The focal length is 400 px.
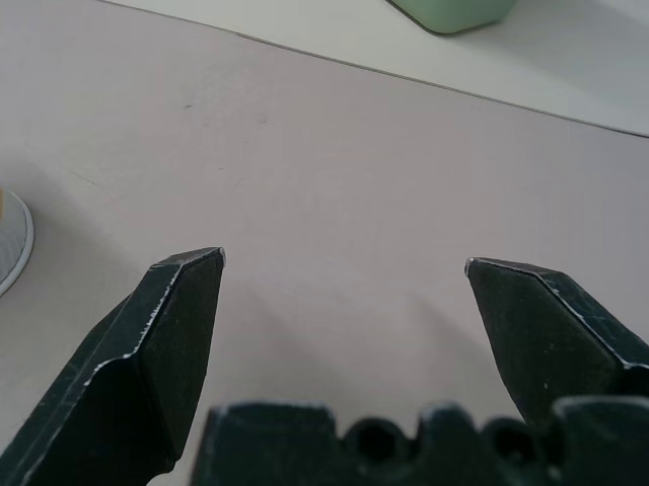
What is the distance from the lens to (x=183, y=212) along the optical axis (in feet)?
0.542

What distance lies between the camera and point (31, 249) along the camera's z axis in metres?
0.147

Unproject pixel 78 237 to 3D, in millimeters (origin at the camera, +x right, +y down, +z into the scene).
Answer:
(-93, -2, 153)

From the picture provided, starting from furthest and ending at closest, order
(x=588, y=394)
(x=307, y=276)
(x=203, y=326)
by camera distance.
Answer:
(x=307, y=276) > (x=203, y=326) > (x=588, y=394)

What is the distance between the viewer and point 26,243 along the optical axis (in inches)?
5.83

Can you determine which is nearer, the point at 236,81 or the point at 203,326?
the point at 203,326

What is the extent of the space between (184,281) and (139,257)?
0.090m

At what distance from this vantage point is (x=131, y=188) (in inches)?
6.68

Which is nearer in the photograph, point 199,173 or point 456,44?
point 199,173

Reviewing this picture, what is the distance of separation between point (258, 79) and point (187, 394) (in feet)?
0.638

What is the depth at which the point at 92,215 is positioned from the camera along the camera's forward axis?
16.0cm

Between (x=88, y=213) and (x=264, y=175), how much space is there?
0.074 metres

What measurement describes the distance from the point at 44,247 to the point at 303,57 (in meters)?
0.179

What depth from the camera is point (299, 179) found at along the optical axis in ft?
0.606

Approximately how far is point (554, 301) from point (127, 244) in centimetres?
14.3

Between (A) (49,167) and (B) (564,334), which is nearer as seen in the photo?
(B) (564,334)

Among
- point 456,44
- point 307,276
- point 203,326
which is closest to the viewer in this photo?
point 203,326

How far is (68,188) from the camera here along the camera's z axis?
6.52 inches

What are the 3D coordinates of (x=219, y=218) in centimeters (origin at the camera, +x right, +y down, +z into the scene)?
(-4.1, -1.0, 16.5)

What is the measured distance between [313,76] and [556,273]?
0.198m

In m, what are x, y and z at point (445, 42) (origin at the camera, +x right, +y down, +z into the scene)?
(0.090, -0.144, 0.284)

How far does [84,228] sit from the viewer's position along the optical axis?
0.511ft

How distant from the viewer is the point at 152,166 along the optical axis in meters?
0.178
